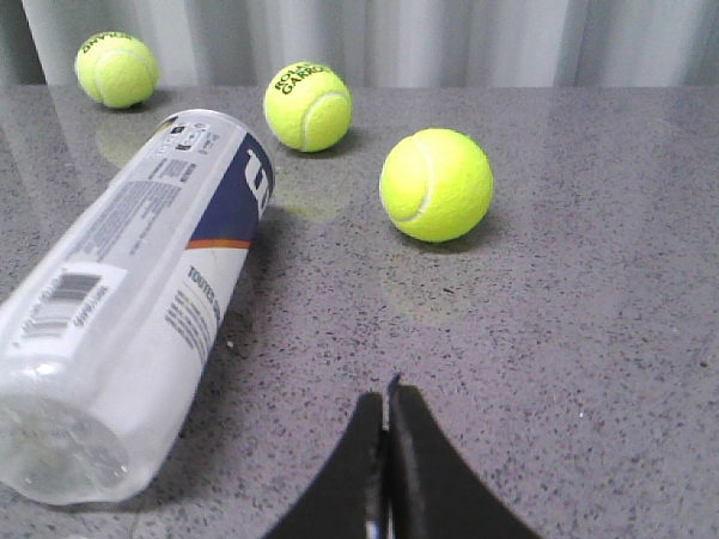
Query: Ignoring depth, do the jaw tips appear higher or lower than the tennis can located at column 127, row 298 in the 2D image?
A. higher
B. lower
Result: B.
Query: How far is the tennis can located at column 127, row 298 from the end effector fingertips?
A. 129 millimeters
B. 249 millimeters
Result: A.
